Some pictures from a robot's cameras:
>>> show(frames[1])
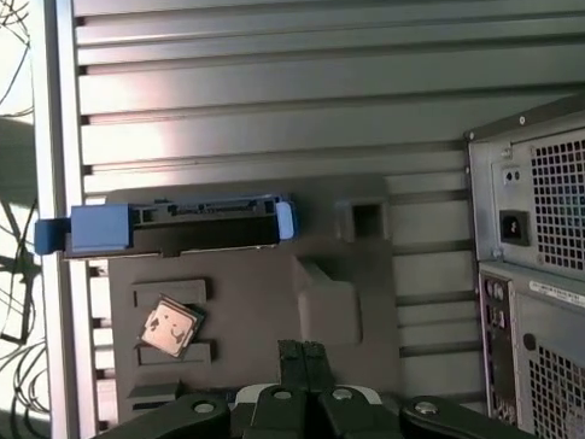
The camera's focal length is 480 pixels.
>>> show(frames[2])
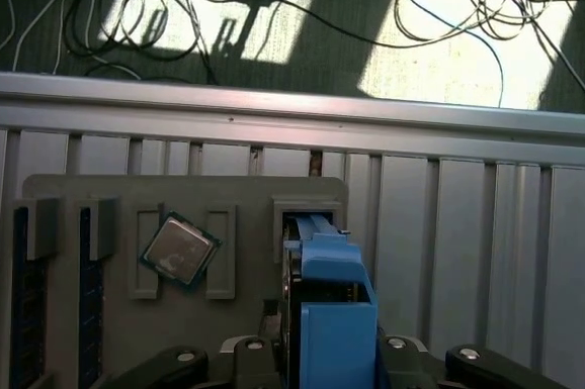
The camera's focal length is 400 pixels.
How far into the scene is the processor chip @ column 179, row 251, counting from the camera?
0.243 m.
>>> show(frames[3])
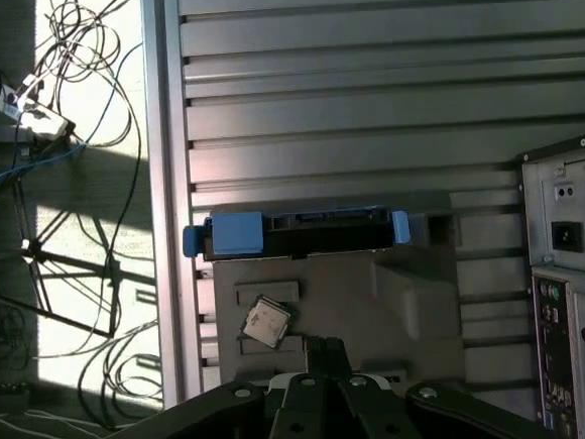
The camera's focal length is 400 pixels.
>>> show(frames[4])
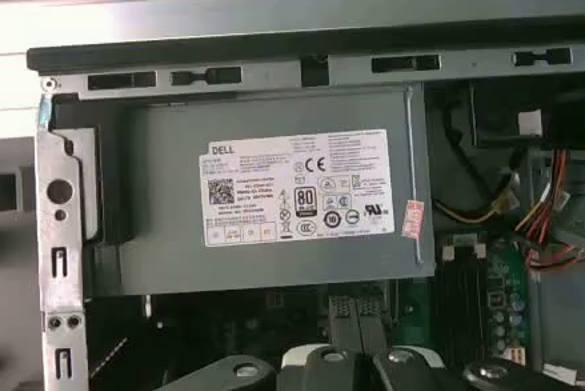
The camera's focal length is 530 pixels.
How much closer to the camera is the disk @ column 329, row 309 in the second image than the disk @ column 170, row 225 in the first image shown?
0.111 m.
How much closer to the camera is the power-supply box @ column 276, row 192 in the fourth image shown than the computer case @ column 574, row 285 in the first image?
0.047 m.
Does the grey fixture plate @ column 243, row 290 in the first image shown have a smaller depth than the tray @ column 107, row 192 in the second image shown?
No.
